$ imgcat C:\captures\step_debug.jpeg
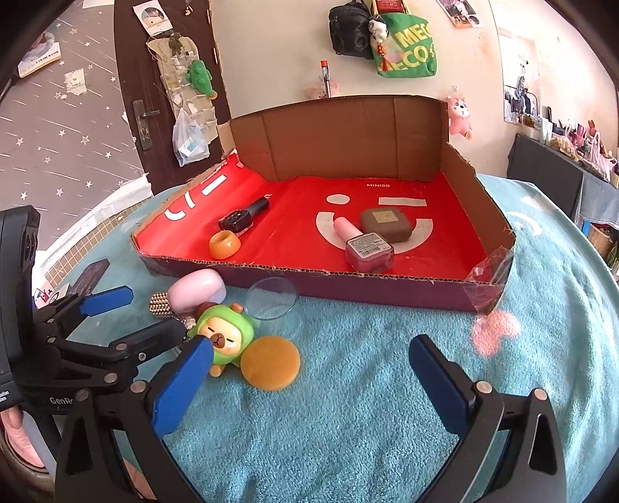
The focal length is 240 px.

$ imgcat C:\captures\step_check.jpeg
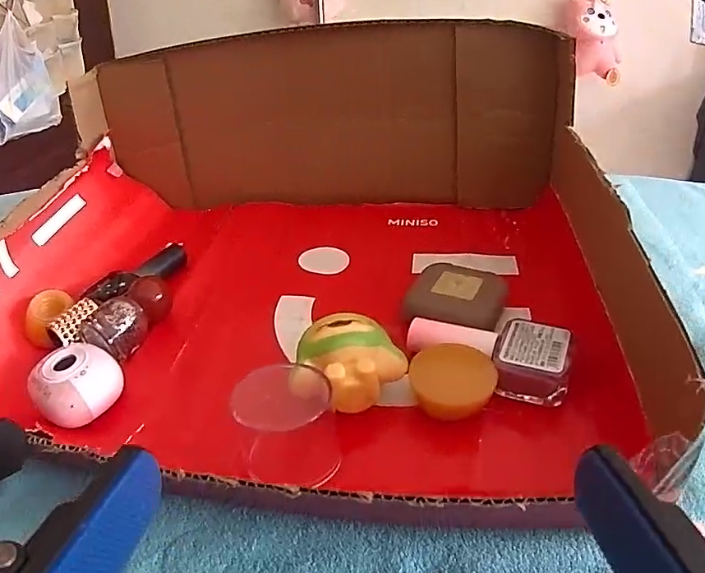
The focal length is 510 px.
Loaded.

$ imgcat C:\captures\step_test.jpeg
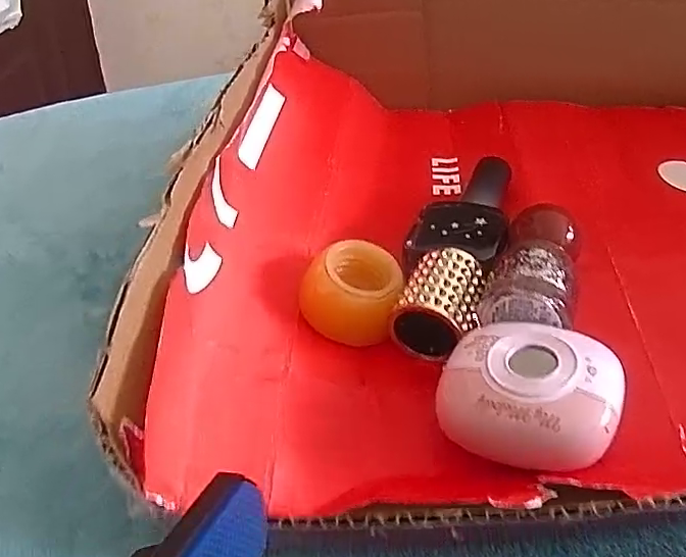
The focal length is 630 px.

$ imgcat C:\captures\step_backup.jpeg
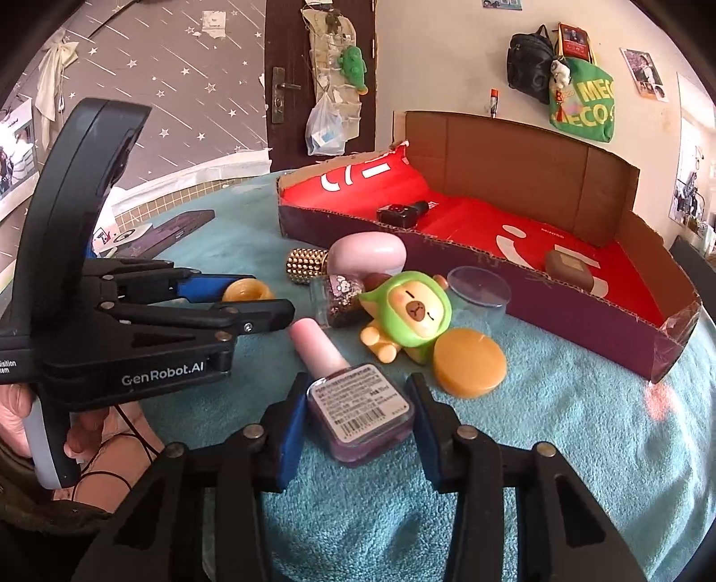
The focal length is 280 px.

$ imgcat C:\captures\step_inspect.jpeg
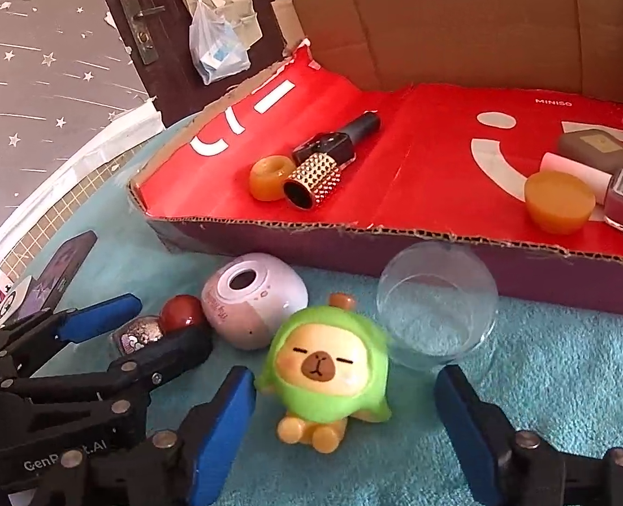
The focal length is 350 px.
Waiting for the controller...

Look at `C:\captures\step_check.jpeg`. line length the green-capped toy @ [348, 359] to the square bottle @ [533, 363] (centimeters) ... 7.8
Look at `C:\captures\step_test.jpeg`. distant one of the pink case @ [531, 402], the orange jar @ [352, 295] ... orange jar
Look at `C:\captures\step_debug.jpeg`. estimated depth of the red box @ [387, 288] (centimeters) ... 14.9
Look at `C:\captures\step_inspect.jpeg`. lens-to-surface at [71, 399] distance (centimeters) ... 10.3
